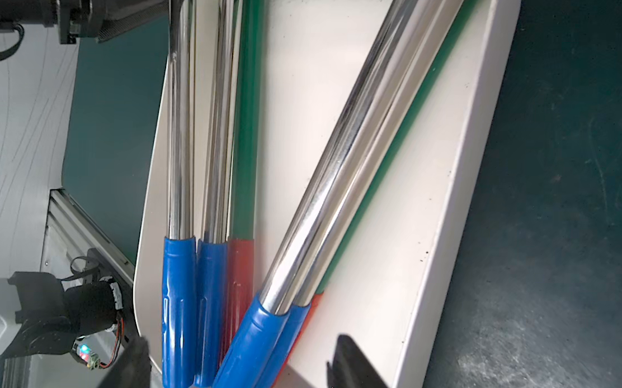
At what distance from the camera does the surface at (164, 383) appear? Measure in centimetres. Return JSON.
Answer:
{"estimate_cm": 31.1}
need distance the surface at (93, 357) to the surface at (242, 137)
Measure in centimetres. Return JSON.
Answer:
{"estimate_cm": 37.2}
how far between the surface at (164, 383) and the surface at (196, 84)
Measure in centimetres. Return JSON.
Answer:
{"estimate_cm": 23.6}
